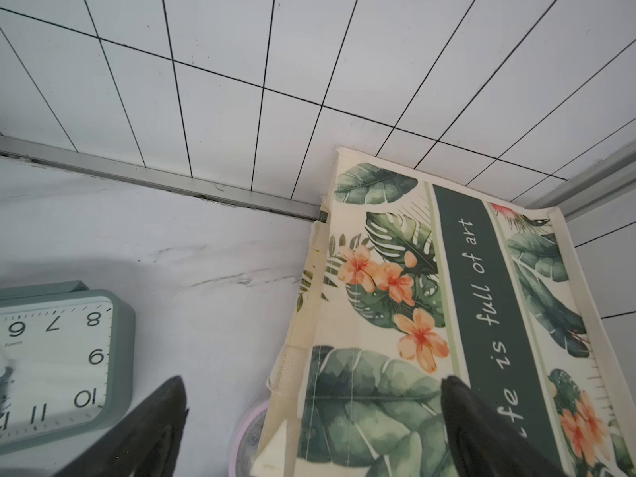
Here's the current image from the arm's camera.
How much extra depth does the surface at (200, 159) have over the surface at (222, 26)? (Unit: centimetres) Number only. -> 11.2
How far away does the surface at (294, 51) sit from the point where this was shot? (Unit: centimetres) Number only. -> 22.1
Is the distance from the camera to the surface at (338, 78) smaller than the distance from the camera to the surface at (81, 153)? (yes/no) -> Yes.
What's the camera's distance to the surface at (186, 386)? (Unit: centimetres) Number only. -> 23.9
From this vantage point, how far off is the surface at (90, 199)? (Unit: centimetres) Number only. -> 28.6
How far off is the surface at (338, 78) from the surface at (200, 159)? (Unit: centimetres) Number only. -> 18.6
